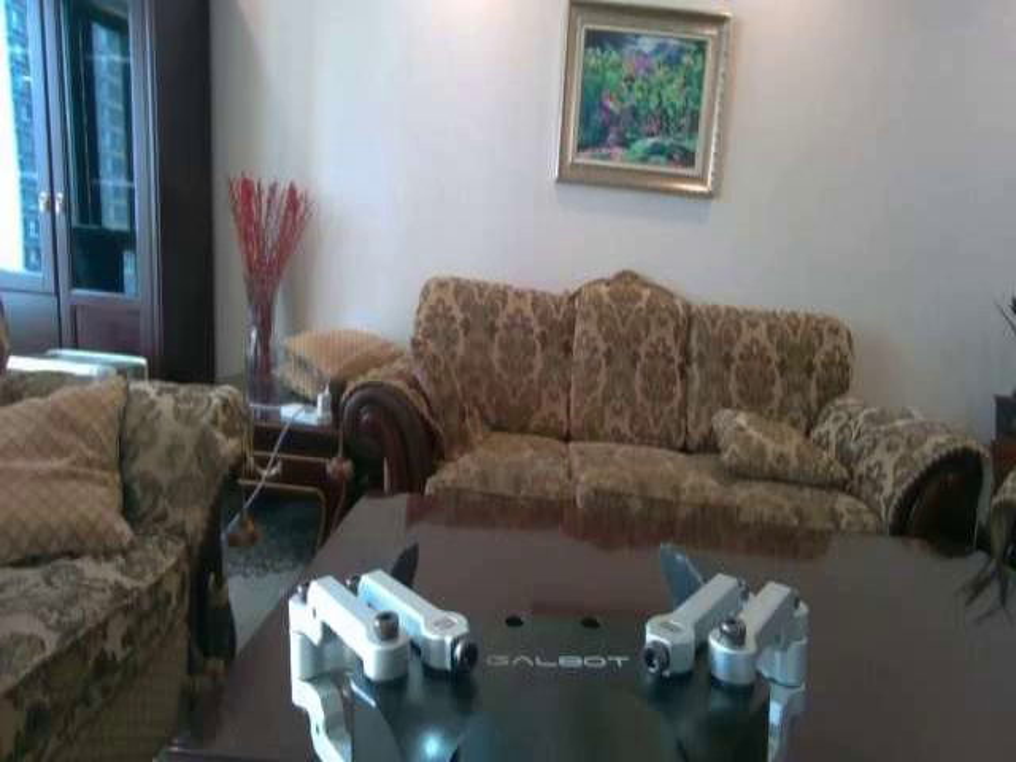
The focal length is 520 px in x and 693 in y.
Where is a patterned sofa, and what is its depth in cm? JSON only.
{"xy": [635, 399], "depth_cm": 236.0}
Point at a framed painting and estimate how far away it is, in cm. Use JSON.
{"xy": [640, 96], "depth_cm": 255.6}
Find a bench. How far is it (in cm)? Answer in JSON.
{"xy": [635, 580], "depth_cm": 108.3}
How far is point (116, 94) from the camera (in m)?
2.319
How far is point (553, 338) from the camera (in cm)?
241.3
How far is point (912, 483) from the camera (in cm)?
173.5
